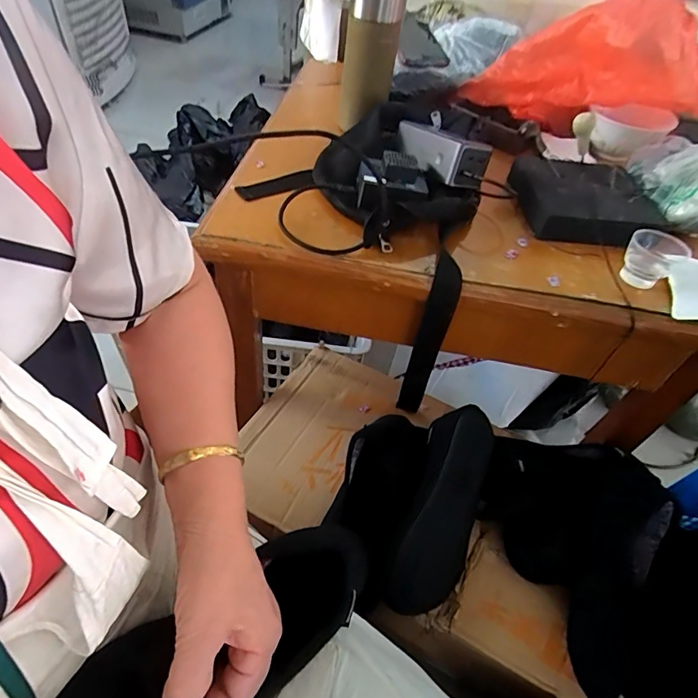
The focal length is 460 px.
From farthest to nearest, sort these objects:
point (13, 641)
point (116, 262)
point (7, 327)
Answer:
point (116, 262) > point (13, 641) > point (7, 327)

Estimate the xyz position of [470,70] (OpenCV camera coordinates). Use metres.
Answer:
(0.186, -0.430, 0.758)

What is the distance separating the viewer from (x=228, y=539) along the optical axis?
0.905ft

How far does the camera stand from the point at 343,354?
79.4 centimetres

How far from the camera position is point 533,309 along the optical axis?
1.607 ft

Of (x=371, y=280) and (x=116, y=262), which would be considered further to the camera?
(x=371, y=280)

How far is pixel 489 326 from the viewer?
52.0cm

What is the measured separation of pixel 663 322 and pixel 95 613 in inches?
21.57

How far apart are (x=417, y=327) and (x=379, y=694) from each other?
366mm

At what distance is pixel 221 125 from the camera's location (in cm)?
164.6

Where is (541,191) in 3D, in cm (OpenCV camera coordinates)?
(22.7, -18.4, 57.1)

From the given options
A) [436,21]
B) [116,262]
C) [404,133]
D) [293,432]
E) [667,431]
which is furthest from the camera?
[667,431]

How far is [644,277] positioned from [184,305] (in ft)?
1.56

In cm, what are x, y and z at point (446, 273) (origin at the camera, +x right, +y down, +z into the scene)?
(10.3, -7.9, 49.9)

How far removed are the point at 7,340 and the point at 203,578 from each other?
171 millimetres

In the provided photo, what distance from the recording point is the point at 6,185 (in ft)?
0.54

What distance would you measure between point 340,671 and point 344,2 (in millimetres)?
958

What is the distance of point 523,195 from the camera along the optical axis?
1.924ft

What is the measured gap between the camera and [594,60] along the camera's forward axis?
63.9 centimetres

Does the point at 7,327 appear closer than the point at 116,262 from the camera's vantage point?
Yes

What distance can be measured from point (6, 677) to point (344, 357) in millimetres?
624

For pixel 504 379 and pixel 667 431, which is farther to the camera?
pixel 667 431

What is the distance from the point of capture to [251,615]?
260mm
